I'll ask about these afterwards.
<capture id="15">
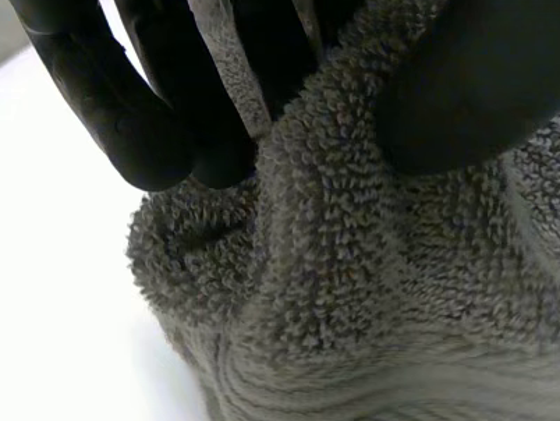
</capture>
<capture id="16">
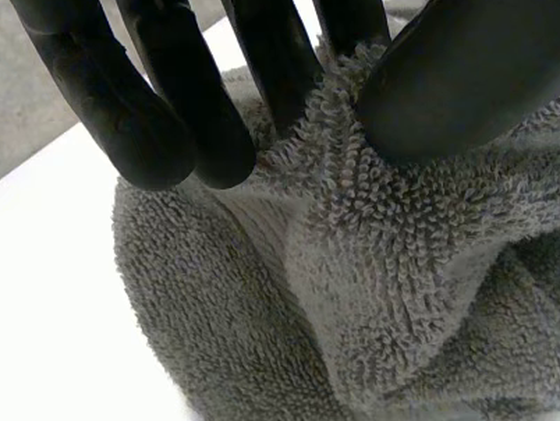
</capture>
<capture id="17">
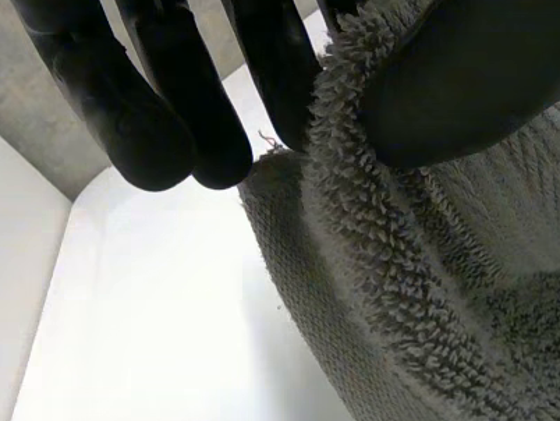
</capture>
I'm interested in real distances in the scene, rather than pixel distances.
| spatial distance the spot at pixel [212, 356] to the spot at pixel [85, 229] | 31.8 centimetres |
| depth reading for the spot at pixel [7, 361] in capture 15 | 35.4 centimetres |
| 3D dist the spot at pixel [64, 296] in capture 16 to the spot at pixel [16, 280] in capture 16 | 7.9 centimetres |
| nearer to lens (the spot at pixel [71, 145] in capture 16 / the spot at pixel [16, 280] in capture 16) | the spot at pixel [16, 280] in capture 16 |
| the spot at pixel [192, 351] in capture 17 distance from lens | 34.5 centimetres |
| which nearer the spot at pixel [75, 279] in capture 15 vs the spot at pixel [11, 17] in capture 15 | the spot at pixel [75, 279] in capture 15 |
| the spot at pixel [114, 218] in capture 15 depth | 41.4 centimetres |
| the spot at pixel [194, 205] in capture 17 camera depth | 48.8 centimetres |
